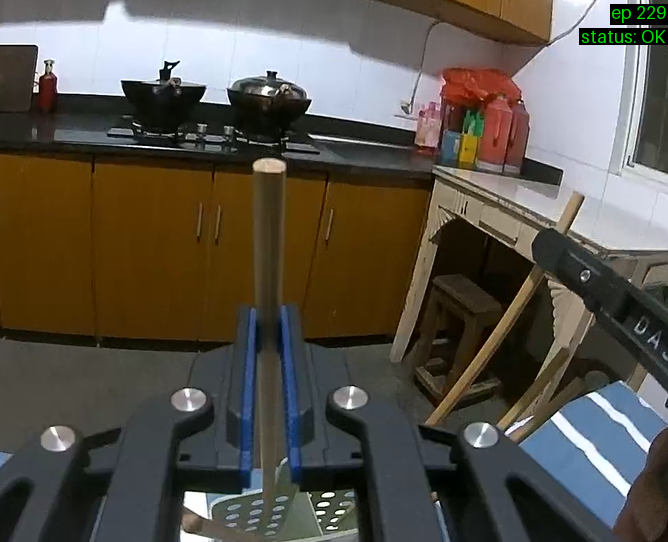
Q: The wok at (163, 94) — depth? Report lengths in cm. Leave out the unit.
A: 122
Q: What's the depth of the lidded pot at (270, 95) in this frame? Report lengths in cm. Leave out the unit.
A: 137
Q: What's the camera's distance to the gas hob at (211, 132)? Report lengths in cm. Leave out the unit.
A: 137
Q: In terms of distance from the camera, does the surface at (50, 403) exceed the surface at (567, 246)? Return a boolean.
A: True
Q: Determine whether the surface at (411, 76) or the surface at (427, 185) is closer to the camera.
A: surface at (427, 185)
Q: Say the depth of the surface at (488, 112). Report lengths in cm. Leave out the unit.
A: 179
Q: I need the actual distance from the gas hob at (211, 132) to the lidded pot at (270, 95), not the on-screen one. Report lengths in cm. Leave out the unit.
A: 24
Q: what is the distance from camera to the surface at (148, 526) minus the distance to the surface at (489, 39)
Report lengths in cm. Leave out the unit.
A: -192
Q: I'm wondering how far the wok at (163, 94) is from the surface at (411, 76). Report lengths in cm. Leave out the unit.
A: 124
